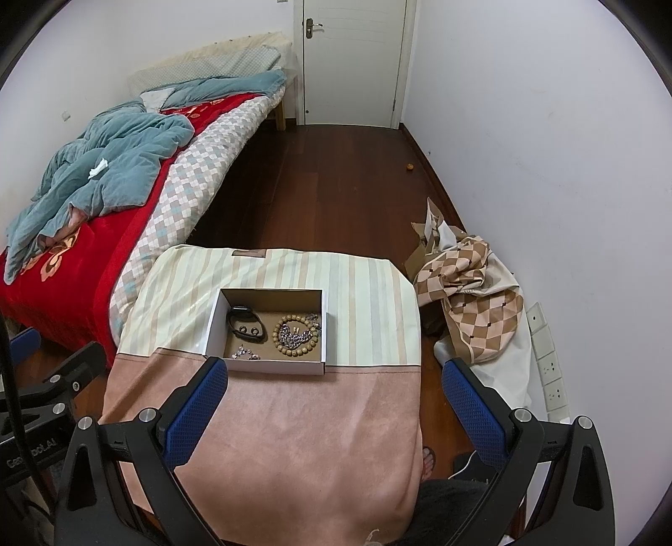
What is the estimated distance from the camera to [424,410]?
753mm

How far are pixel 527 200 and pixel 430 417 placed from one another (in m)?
0.812

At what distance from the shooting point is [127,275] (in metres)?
0.453

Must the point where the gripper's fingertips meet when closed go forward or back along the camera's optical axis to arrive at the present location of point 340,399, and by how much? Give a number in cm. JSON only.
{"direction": "forward", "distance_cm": 24.7}

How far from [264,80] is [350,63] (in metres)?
0.769

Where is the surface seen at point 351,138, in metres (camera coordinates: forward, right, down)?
(1.869, 0.135, -1.194)

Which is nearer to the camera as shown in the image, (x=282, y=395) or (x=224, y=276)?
(x=282, y=395)

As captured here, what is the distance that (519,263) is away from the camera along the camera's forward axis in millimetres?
756

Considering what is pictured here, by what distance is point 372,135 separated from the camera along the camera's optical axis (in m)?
1.931

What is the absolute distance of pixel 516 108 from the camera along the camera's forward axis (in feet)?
1.982

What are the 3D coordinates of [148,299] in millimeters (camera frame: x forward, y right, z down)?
(450, -400, 32)

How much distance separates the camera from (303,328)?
443 mm

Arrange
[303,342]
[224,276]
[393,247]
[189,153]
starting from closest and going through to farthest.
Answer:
1. [303,342]
2. [224,276]
3. [189,153]
4. [393,247]

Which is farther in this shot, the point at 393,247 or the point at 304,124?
the point at 304,124

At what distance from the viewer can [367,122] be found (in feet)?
6.588

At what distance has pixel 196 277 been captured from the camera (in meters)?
0.493

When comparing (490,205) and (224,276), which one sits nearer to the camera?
(224,276)

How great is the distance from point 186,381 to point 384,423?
337mm

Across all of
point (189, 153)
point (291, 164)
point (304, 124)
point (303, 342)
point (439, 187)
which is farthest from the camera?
point (304, 124)

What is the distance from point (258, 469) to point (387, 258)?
99.4 cm

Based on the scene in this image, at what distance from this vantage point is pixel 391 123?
6.591 feet

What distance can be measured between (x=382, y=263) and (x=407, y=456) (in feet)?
1.207

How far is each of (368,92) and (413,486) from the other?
244.9 centimetres

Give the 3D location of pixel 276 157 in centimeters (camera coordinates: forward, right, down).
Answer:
(164.0, -41.0, -89.7)

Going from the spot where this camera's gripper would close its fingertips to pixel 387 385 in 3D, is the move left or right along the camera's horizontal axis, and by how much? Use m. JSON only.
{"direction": "right", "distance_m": 0.084}

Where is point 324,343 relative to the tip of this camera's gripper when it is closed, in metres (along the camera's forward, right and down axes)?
(0.228, -0.016, 0.045)

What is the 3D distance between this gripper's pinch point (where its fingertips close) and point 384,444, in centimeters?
30.0
